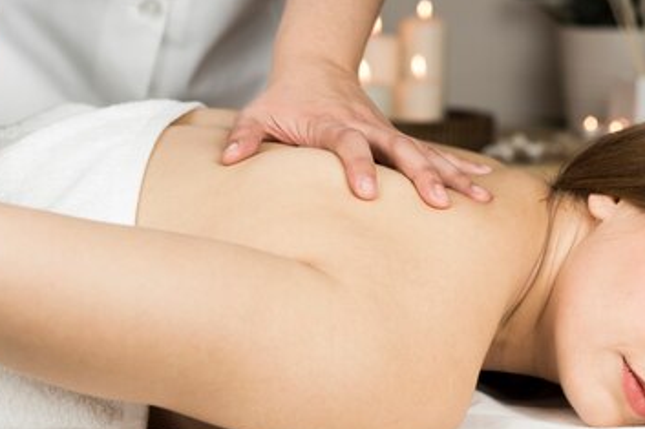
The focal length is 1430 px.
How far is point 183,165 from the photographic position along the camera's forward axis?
1.52 metres

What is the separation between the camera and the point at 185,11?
207 centimetres

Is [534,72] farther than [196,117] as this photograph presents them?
Yes

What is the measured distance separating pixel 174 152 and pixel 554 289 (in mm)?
453

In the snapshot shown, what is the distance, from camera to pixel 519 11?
393 cm

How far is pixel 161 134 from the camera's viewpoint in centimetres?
161

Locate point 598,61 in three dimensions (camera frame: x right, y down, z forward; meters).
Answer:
(0.69, -0.38, 3.52)

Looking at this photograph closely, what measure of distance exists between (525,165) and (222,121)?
1427mm

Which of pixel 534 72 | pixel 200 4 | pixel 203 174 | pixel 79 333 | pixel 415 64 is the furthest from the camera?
pixel 534 72

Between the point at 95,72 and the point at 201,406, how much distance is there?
980 mm

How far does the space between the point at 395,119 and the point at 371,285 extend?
1795 millimetres

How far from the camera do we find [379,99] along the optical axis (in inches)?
123

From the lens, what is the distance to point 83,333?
1.19 meters

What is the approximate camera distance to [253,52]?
7.29 feet

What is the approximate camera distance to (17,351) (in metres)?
1.20

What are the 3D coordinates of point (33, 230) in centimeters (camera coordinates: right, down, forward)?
(-24, 1, 120)

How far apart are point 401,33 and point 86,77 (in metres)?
1.22

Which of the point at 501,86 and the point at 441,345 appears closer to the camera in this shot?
the point at 441,345

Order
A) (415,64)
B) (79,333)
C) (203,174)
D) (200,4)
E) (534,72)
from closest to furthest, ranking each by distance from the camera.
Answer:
1. (79,333)
2. (203,174)
3. (200,4)
4. (415,64)
5. (534,72)

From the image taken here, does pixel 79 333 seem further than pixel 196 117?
No

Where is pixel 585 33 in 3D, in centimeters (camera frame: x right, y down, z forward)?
(66, -45, 354)

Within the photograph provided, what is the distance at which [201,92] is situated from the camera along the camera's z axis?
2.20 metres

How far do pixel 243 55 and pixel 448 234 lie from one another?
0.85 metres
